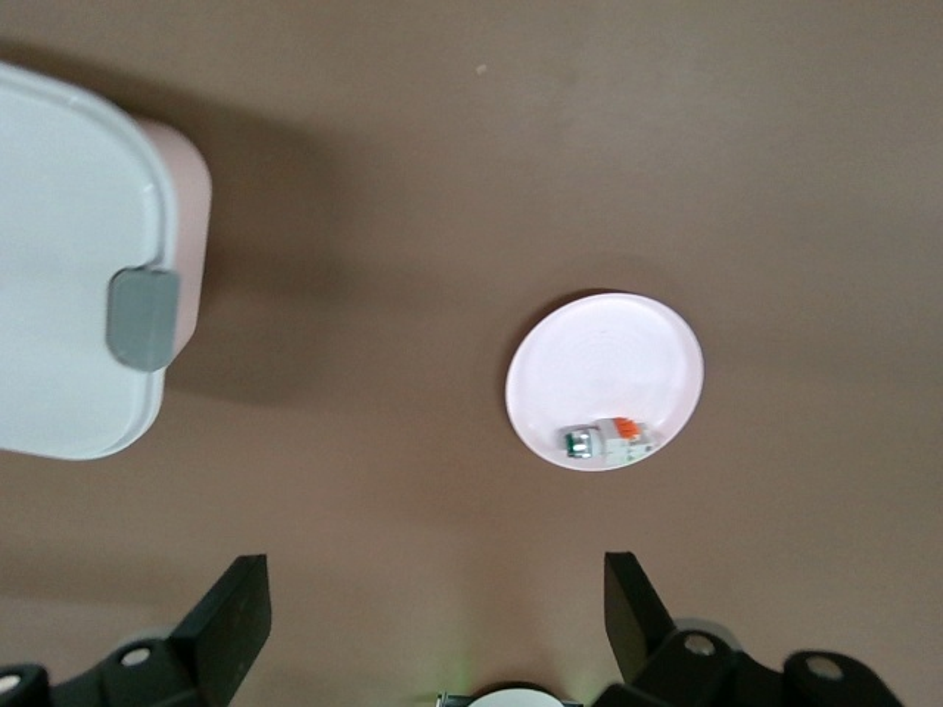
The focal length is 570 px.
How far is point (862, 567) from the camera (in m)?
0.66
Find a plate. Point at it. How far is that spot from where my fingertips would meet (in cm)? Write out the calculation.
Where the fingertips would meet: pixel (437, 563), depth ≈ 16.4 cm
Plate: pixel (613, 354), depth ≈ 53.7 cm
Forward = object depth − fingertip depth = 53.7 − 16.4 = 37.3 cm
Right of the fingertips ≈ 14.2 cm
Down from the fingertips ≈ -6.1 cm
Straight-line distance = √(forward² + right² + down²) = √(37.3² + 14.2² + (-6.1)²) = 40.4 cm
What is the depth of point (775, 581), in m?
0.66
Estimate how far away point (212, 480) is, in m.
0.57
